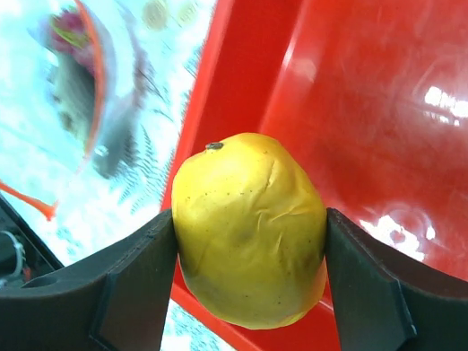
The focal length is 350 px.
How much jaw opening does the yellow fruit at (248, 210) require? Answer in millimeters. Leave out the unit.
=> 55
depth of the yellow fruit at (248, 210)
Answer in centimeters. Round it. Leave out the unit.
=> 12
